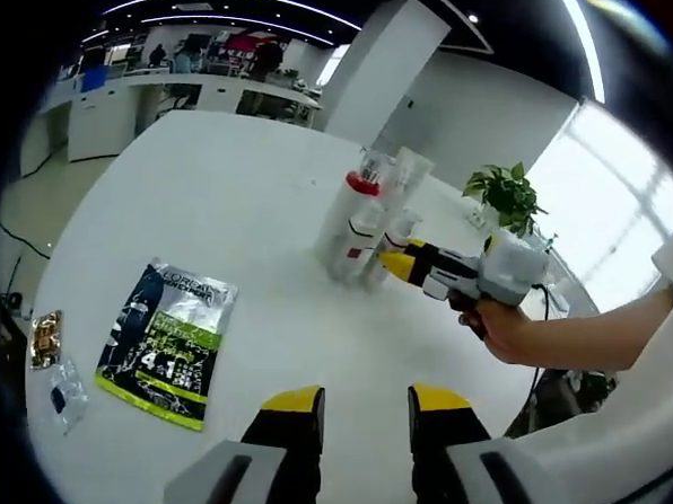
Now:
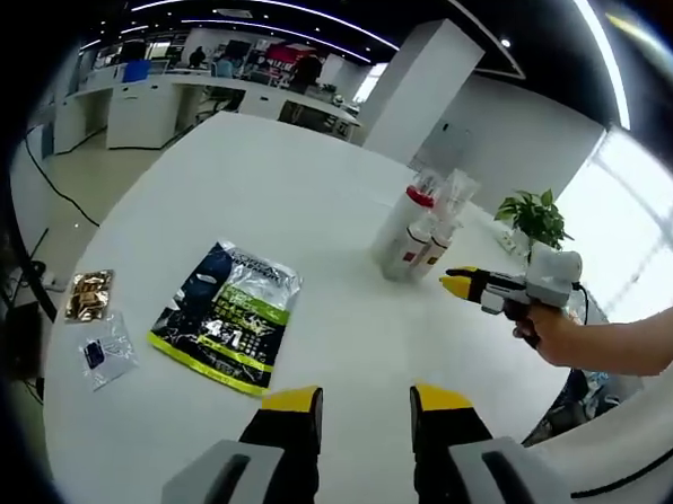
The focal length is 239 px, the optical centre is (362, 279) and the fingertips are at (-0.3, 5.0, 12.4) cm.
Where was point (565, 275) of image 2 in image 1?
[526, 276]
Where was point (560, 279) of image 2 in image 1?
[520, 279]
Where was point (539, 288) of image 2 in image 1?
[493, 284]
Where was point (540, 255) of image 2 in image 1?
[501, 248]
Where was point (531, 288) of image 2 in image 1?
[484, 282]
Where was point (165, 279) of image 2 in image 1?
[103, 313]
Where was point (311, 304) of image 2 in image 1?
[246, 319]
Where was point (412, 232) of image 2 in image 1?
[354, 226]
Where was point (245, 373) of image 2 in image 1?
[181, 406]
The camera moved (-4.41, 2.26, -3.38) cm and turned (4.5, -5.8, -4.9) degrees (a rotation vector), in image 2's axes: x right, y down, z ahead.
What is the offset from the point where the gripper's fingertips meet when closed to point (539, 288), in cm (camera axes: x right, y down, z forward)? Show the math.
In image 1: (493, 284)
Lens distortion: noticeable, but triangulation still works here
Corrected for the turn = (493, 284) rotated by (-4.5, 5.8, 4.9) degrees = (526, 317)
Disparity in y = 317 - 288 = 29 px
Pixels from centre = 317 - 279 = 38 px
Depth = (focal length * move down - pixels from centre * move ahead) / disparity = (239 * 2.26 - 38 * (-3.38)) / 29 = (540.14 - (-128.44)) / 29 = 668.58 / 29 = 23.1 cm
Right of the camera: about 21.2 cm
Down from the camera: about 1.1 cm
From the fingertips = (right, down, depth) - fingertips = (21.2, 1.1, 23.1) - (-0.3, 5.0, 12.4) = (21.5, -3.9, 10.7) cm
Would the fingertips close on that exact spot? no
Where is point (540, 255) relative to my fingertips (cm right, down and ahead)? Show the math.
In image 1: (501, 248)
Lens distortion: too large to triangulate
Estimated depth: about 24.1 cm
Right of the camera: about 22.5 cm
Down from the camera: about -3.0 cm
From the fingertips = (right, down, depth) - fingertips = (22.5, -3.0, 24.1) - (-0.3, 5.0, 12.4) = (22.8, -8.0, 11.7) cm
Would the fingertips close on that exact spot? no
